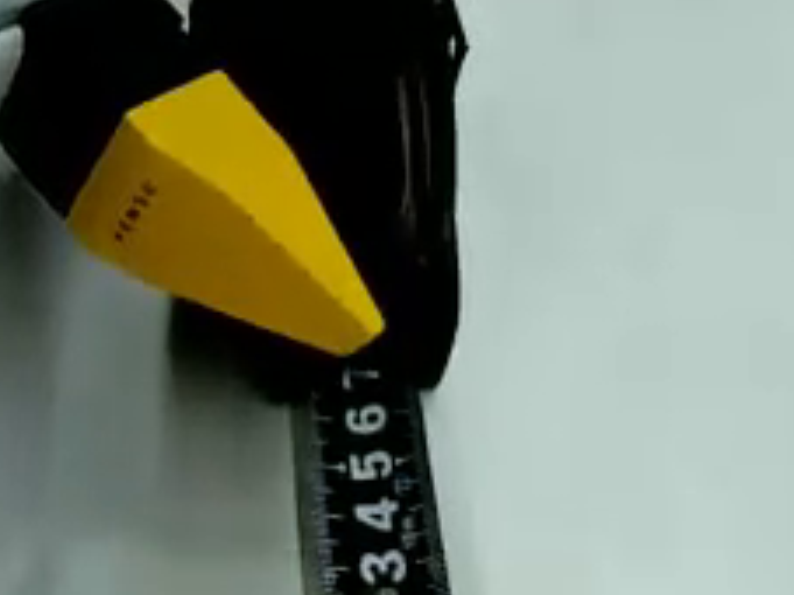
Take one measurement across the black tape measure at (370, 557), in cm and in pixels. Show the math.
Physical size ≈ 2.3 cm
Opposite edges: (306, 567), (441, 548)
Size in the image = √((441 − 306)² + (567 − 548)²) = 136 px
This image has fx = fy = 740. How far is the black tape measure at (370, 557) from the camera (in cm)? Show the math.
Depth = focal length × physical size / size in the image = 740 × 2.3 / 136 = 12.5 cm
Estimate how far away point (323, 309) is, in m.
0.110
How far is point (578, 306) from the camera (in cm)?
17.3
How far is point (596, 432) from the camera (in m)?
0.155
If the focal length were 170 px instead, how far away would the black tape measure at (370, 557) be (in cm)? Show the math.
Depth = focal length × physical size / size in the image = 170 × 2.3 / 136 = 2.9 cm
